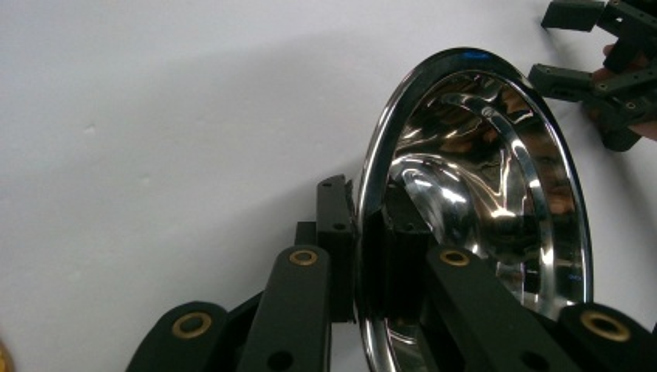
how far between the surface at (279, 175) and the bowl at (473, 202) Answer: About 10.2 cm
How far does the camera sit from the surface at (147, 254)? Answer: About 12.2 cm
Depth to the bowl at (473, 202), please. Answer: About 17.7 cm
How much distance separates the camera from the surface at (279, 175)? Answer: About 15.3 cm
Please compute the straight-line distance between the surface at (147, 254) and the surface at (82, 289). Answer: About 2.1 cm
dist the surface at (48, 307) to the surface at (104, 106)? Answer: About 7.0 cm
Estimate depth: the surface at (124, 352). Answer: About 11.4 cm
